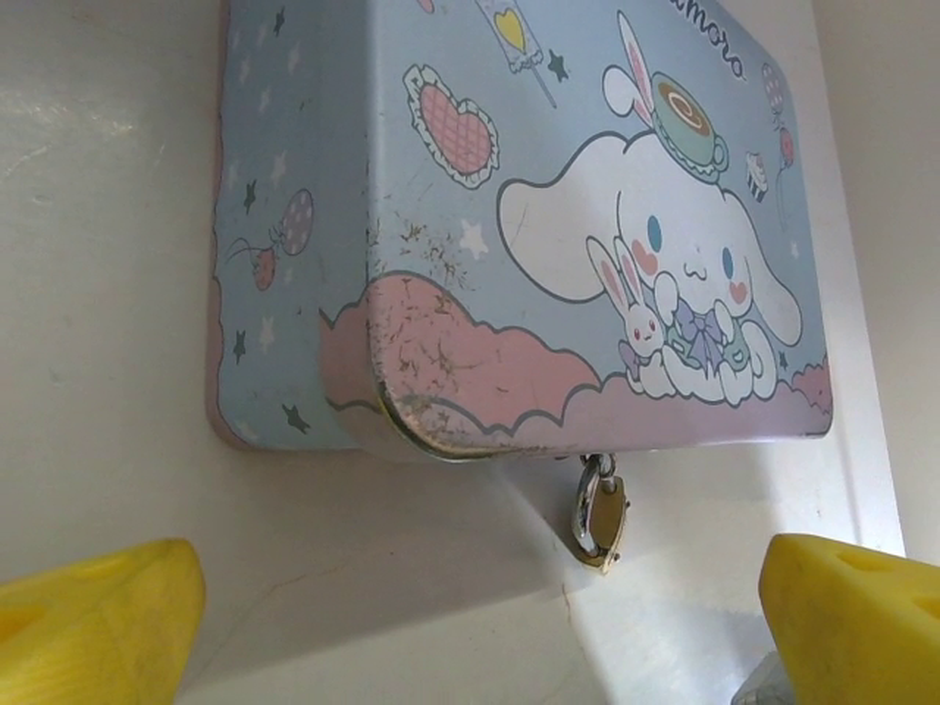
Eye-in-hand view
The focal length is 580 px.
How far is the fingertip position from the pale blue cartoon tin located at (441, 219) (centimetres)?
Approx. 5.5 centimetres
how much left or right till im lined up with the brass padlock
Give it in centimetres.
Right 4.0 centimetres
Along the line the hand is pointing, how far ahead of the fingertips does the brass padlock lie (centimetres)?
Approx. 7.8 centimetres
